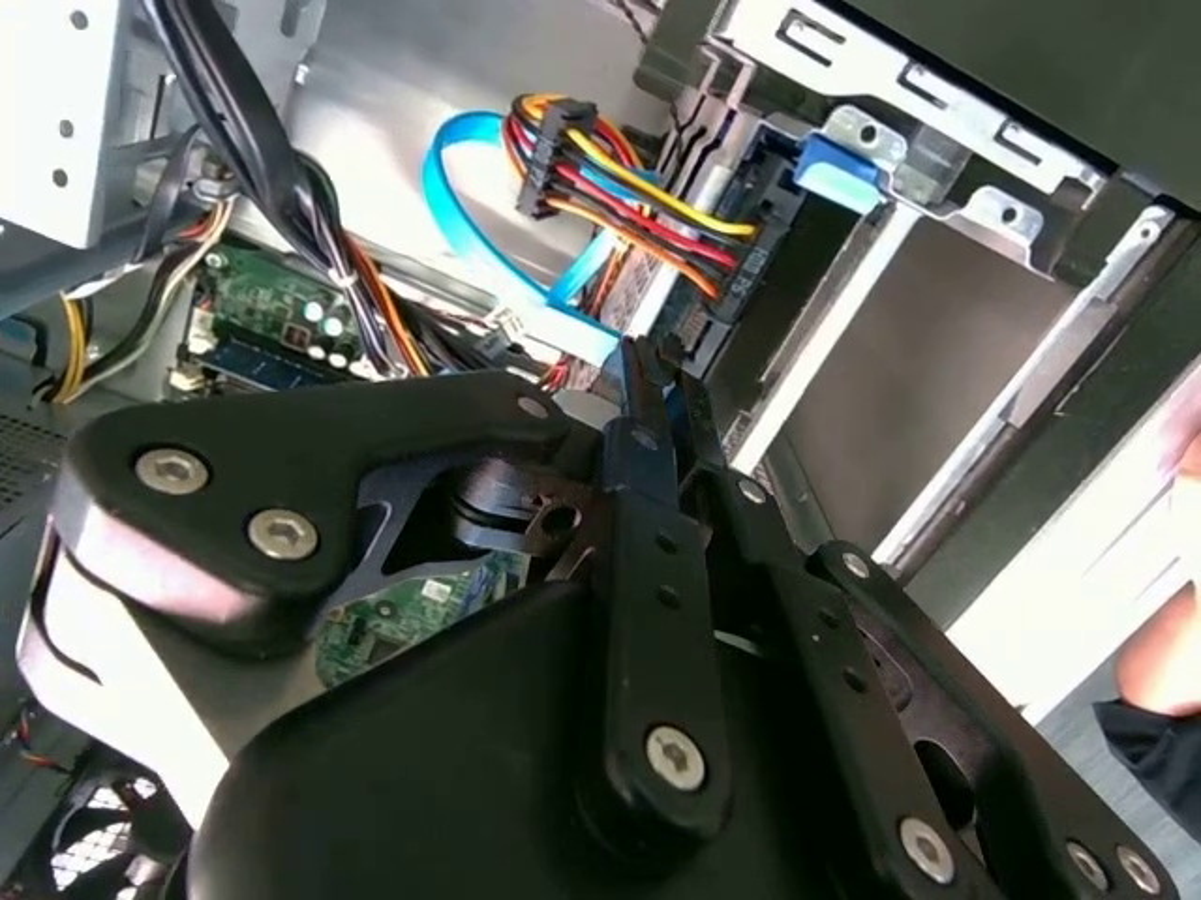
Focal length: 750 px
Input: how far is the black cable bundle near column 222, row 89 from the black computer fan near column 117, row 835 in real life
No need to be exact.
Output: Around 0.32 meters.
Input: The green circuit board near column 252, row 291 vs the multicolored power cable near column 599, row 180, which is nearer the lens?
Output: The multicolored power cable.
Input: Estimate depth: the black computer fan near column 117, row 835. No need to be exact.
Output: Around 0.32 meters.
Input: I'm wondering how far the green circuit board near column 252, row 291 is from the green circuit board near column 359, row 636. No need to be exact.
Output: Around 0.19 meters.
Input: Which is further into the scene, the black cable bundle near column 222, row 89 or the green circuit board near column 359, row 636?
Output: The green circuit board.
